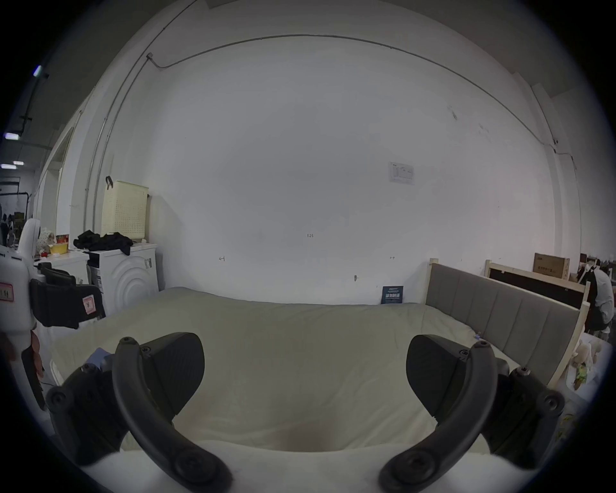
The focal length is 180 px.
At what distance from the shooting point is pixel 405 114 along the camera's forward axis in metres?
1.136

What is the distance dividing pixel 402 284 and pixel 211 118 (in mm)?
2070

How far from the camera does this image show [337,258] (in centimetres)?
123.8

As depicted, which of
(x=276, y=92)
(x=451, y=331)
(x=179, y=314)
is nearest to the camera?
(x=451, y=331)

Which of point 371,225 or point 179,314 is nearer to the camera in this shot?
point 179,314

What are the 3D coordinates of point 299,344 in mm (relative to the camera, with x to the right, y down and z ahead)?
(-39, 417, 708)

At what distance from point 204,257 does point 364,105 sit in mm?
1745

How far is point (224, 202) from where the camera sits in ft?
3.999

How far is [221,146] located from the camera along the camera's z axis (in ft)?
3.885

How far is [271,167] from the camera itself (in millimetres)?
1197

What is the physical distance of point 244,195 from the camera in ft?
3.982

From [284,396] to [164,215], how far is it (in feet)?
5.196

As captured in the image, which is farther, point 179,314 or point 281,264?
point 281,264

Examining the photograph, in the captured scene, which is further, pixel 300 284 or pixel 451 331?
pixel 300 284

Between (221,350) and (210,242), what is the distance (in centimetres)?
86.9

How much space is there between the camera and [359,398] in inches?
16.24

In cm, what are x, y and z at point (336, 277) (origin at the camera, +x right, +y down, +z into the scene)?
(19.6, 21.5, 124.6)

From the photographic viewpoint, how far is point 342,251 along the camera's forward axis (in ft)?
4.049

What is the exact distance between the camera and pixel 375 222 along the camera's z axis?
1218mm

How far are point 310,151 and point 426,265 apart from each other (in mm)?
1225

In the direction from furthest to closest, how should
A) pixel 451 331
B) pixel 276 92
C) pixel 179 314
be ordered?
pixel 276 92
pixel 179 314
pixel 451 331

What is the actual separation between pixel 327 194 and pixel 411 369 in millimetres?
1214

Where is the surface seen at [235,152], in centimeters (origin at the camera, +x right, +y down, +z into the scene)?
(-55.0, -71.3, 118.9)
